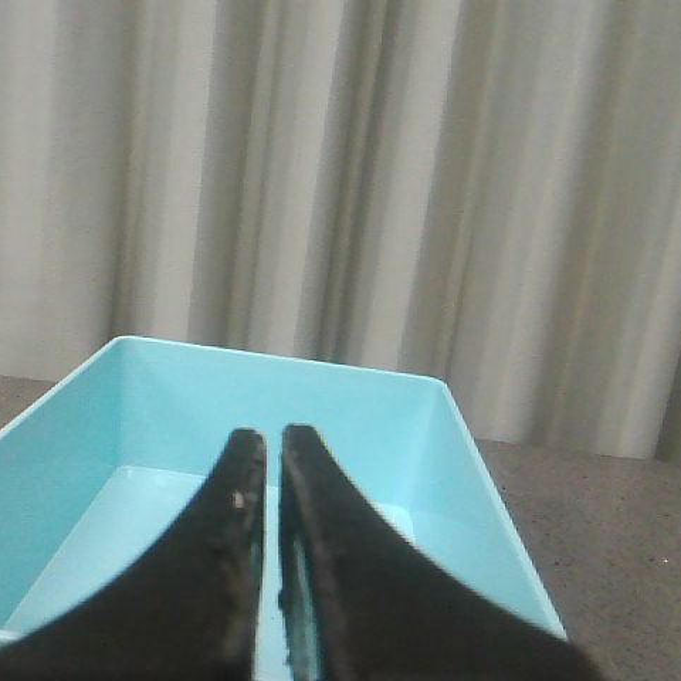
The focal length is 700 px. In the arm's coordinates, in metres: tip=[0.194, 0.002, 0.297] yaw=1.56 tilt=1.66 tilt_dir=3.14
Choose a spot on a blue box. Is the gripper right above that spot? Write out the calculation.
Blue box: pixel (58, 502)
Going straight down, the gripper lands: below the picture
Offset right in the picture ≈ -0.087 m
Offset up in the picture ≈ 0.255 m
Picture right, in the arm's axes = (cos(yaw), sin(yaw)) = (cos(1.56), sin(1.56)) = (0.011, 1.000)
Picture up, in the arm's axes = (-sin(yaw), cos(yaw)) = (-1.000, 0.011)
Move = offset right * picture right + offset up * picture up = -0.087 * (0.011, 1.000) + 0.255 * (-1.000, 0.011) = (-0.256, -0.084) m
New position = tip + move = (0.194, 0.002) + (-0.256, -0.084) = (-0.062, -0.082) m
Length of the move = sqrt((-0.256)^2 + (-0.084)^2) = 0.269 m
Lined up (within 0.02 m)? 0.269 >= 0.02, so no
